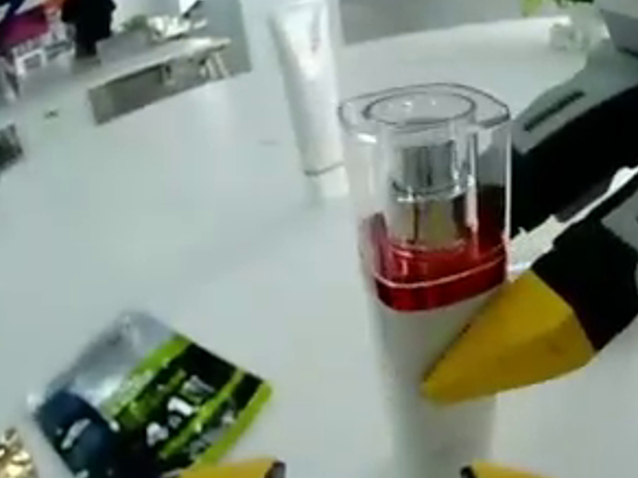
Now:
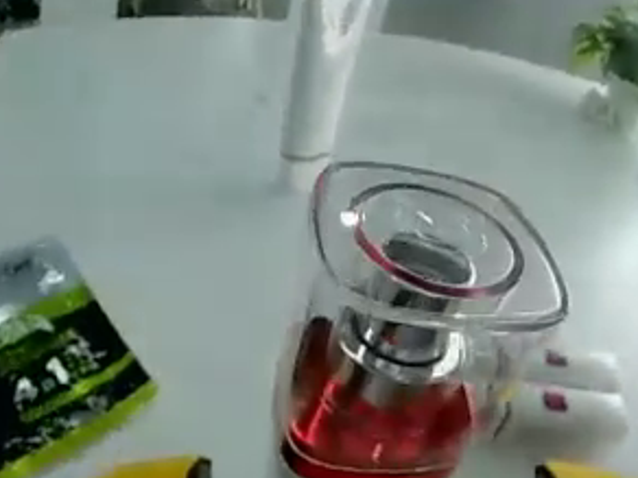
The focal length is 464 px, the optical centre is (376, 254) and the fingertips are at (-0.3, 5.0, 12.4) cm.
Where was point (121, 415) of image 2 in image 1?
[247, 419]
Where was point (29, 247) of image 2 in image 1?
[115, 324]
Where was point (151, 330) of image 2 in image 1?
[249, 346]
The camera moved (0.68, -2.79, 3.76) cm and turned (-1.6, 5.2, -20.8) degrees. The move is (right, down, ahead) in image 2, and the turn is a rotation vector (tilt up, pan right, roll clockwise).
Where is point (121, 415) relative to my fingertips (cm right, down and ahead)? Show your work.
In image 1: (247, 419)
Lens distortion: too large to triangulate
Estimated depth ≈ 18.6 cm
Right of the camera ≈ -12.1 cm
Down from the camera ≈ 7.6 cm
From the fingertips = (right, down, depth) - fingertips = (-12.1, 7.6, 18.6) - (-0.3, 5.0, 12.4) = (-11.8, 2.6, 6.2) cm
Is that point where the fingertips would close? no
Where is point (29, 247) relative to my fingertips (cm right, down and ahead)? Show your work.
In image 1: (115, 324)
Lens distortion: noticeable, but triangulation still works here
Without the rotation = (115, 324) rotated by (1.6, -5.2, 20.8) degrees = (51, 204)
Parallax in y = 204 - 247 = -43 px
Pixels from centre = 204 - 254 = -50 px
Depth = (focal length × move down - pixels from centre × move ahead) / parallax = (464 × (-2.79) - (-50) × 3.76) / (-43) = (-1294.56 - (-188)) / (-43) = -1106.56 / (-43) = 25.7 cm
Right of the camera ≈ -24.2 cm
Down from the camera ≈ -0.5 cm
From the fingertips = (right, down, depth) - fingertips = (-24.2, -0.5, 25.7) - (-0.3, 5.0, 12.4) = (-23.9, -5.5, 13.3) cm
Is that point where the fingertips would close? no
